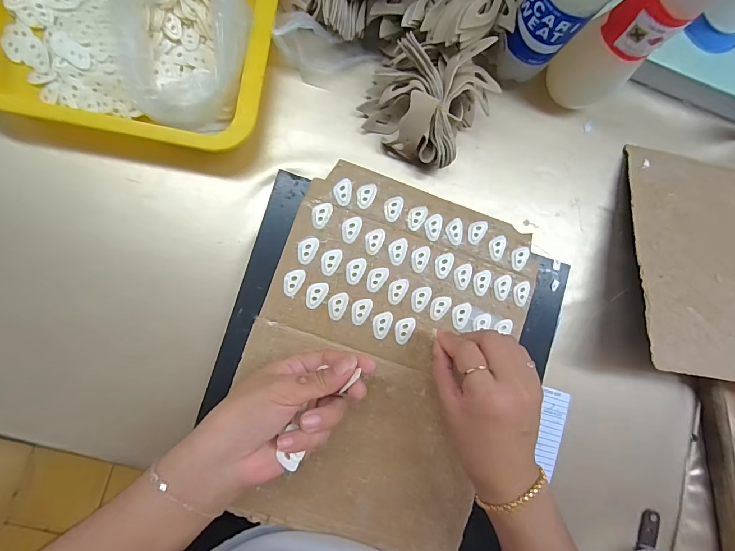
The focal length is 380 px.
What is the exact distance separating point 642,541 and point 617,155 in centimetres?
41.2

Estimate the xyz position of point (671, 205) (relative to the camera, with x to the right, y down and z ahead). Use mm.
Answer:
(321, -74, 403)

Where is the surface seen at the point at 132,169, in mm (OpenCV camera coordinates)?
(-220, -99, 356)

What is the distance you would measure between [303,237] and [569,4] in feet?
0.93

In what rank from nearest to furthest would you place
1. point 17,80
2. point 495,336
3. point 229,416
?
point 229,416
point 495,336
point 17,80

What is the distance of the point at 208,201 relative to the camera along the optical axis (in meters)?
0.37

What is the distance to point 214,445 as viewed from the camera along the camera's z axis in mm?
251

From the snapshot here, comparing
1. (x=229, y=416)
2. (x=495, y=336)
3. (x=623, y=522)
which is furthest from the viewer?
(x=623, y=522)

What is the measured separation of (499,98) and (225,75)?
0.27 m

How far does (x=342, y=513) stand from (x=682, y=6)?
0.48 metres

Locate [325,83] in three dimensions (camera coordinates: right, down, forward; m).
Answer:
(-0.042, -0.193, 0.384)

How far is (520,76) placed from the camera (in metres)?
0.39

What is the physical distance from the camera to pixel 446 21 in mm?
327

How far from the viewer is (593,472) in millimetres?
399

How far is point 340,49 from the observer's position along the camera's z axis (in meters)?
0.38

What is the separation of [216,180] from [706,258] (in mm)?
495

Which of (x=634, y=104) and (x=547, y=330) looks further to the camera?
(x=634, y=104)

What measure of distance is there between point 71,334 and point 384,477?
0.33 meters

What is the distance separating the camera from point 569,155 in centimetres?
41.7

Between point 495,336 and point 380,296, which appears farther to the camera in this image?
point 380,296

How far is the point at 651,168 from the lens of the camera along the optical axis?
1.355 ft

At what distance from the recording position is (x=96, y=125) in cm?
32.9

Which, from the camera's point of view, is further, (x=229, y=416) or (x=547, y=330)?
(x=547, y=330)
